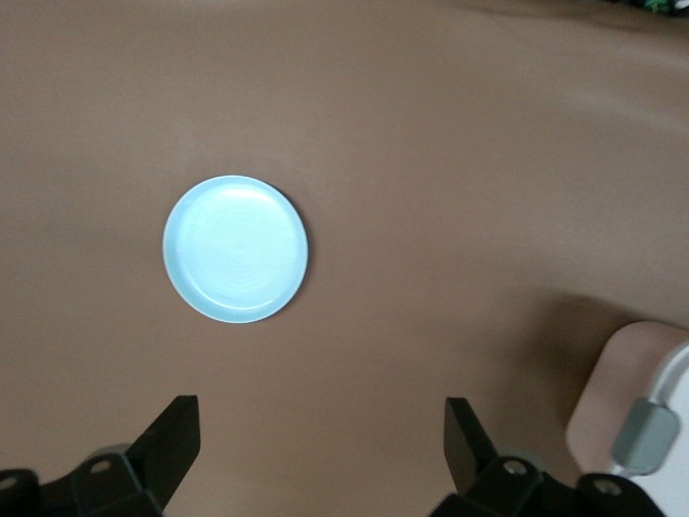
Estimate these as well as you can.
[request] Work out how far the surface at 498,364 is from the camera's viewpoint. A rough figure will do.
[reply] 525 millimetres
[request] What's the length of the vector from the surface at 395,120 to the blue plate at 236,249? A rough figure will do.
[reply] 254 millimetres
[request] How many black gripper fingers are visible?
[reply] There are two black gripper fingers visible.
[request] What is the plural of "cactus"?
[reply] The plural of "cactus" is "cacti" or "cactuses".
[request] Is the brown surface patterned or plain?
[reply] The brown surface is plain, with only soft shading and shine.
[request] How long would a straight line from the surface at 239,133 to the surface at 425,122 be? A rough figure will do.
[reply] 230 millimetres
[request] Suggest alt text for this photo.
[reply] A light-blue plate on a brown surface, with black gripper fingers below and a pink and white object at the lower right.
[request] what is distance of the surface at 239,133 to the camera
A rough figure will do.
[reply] 519 millimetres
